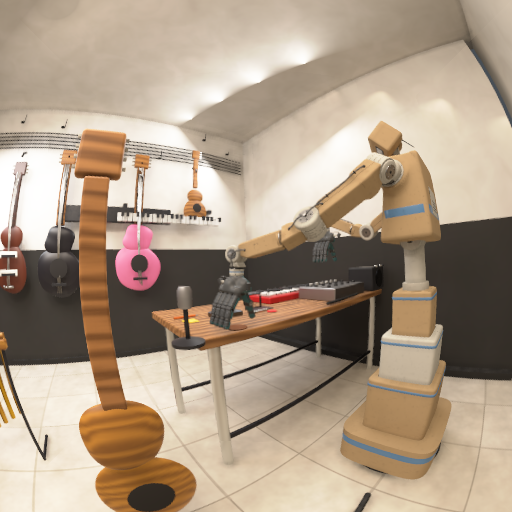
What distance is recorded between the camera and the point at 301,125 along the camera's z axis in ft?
8.60

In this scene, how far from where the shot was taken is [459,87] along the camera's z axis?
44.43 inches

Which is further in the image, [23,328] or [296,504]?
[23,328]

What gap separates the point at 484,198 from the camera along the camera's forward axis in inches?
46.27

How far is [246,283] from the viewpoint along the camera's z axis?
92.2cm

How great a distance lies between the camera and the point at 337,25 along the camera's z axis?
125.1 centimetres

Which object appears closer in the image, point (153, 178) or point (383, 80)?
point (383, 80)

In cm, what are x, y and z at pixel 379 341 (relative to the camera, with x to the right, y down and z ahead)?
(116.9, 81.0, 192.9)

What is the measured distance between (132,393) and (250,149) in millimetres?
3499

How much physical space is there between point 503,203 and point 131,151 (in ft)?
12.48

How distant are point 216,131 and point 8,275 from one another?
324.8 centimetres

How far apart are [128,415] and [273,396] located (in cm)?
137.0

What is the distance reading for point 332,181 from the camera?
7.676 ft

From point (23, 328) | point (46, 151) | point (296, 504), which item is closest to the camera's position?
point (296, 504)

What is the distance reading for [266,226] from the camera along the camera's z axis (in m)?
3.17

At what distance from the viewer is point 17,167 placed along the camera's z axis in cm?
146.5

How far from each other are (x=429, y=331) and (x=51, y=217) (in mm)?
3211

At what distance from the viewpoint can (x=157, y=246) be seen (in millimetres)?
2678

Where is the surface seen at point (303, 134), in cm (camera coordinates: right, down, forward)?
(58.5, -149.5, 260.9)

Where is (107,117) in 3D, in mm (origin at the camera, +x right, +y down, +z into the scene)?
(-1894, -1766, 2235)

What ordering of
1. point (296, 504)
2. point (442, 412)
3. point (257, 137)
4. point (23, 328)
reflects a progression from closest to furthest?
point (296, 504) → point (442, 412) → point (23, 328) → point (257, 137)

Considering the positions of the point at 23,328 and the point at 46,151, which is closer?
the point at 23,328

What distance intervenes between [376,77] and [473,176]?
1431 millimetres
